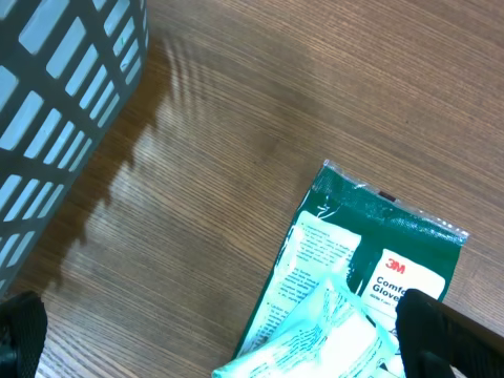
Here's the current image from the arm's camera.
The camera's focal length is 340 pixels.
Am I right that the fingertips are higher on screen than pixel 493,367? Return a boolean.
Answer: true
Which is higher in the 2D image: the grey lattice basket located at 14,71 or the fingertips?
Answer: the grey lattice basket located at 14,71
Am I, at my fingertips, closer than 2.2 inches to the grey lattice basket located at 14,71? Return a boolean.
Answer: false
